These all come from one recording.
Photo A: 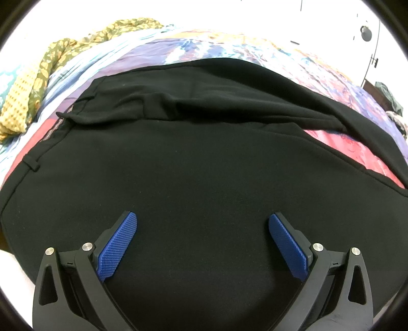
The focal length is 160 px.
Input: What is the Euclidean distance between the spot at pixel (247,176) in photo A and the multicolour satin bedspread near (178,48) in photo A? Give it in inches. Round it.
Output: 20 in
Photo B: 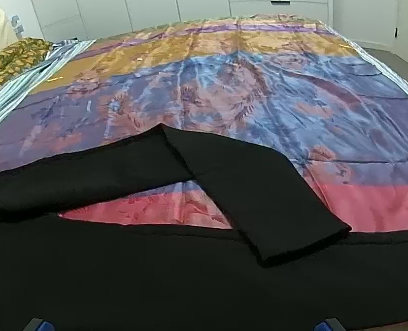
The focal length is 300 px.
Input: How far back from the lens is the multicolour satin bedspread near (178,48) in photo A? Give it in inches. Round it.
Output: 16 in
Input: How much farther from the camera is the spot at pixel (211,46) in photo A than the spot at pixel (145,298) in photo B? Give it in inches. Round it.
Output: 6 in
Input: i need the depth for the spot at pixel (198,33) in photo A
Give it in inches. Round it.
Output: 30 in
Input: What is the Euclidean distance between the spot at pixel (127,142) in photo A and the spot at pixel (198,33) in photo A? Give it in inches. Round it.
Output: 41 in
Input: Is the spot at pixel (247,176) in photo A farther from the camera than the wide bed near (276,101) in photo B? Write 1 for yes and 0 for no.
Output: 0
